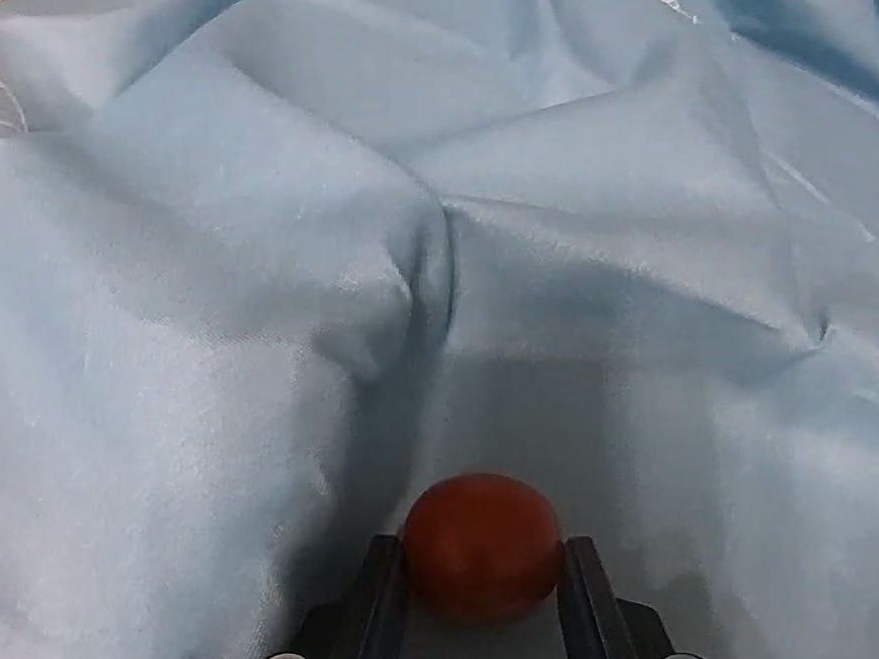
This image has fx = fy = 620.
Would you mind estimating how wide the red fruit at 481,538 is?
Answer:
Looks like 3.0 centimetres.
How long would a straight line from the blue floral cloth at 553,156 to the red fruit at 481,538 be?
Answer:
Just about 11.1 centimetres.
Work out how far the blue floral cloth is from the camera's viewpoint.
Answer:
Roughly 16.4 centimetres from the viewpoint.
